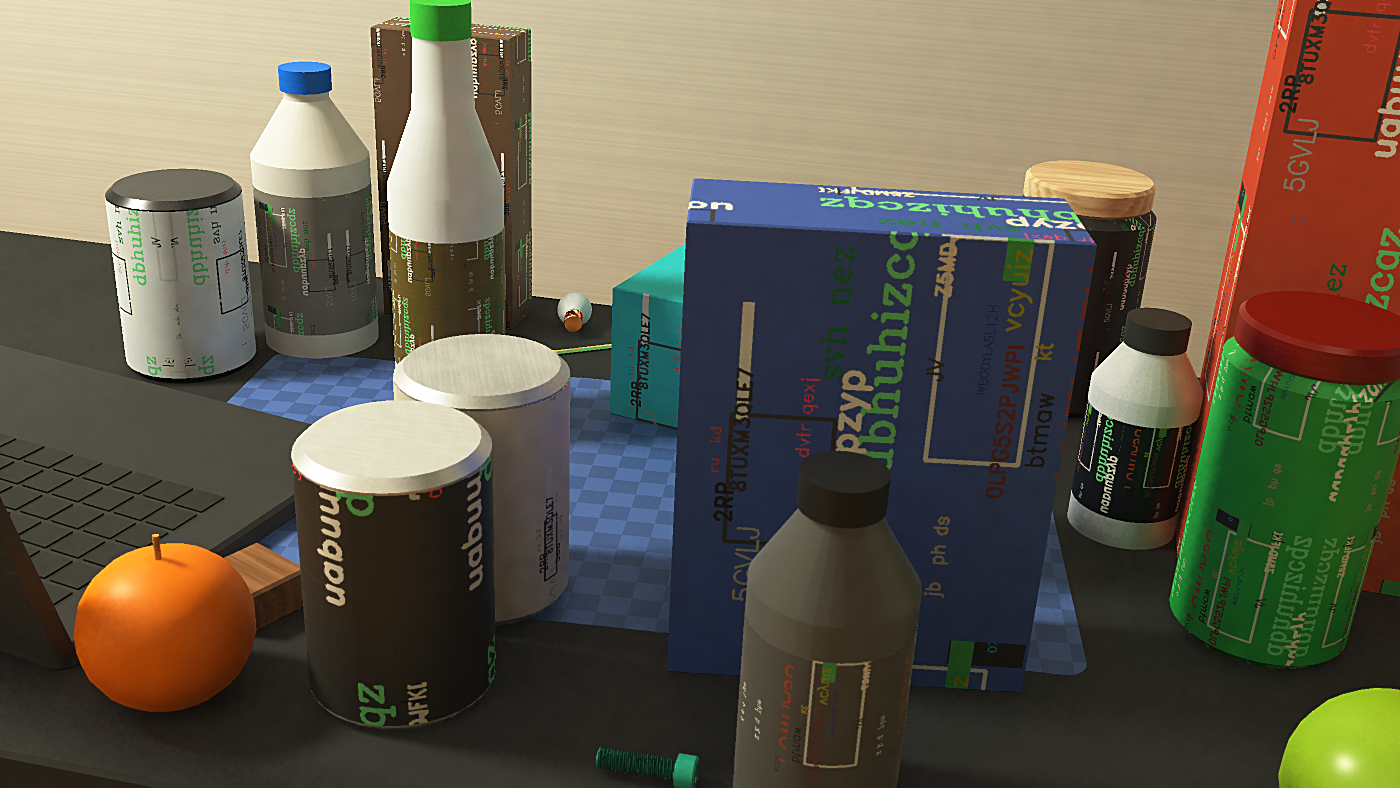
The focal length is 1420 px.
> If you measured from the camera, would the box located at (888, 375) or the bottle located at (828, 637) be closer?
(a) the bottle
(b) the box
(a) the bottle
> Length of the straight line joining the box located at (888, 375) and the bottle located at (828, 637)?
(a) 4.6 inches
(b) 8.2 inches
(a) 4.6 inches
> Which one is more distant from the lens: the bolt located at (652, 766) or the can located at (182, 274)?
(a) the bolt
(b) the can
(b) the can
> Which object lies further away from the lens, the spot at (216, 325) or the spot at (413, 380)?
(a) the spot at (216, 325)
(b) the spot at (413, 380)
(a) the spot at (216, 325)
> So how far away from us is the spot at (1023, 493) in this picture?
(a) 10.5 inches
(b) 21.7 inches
(b) 21.7 inches
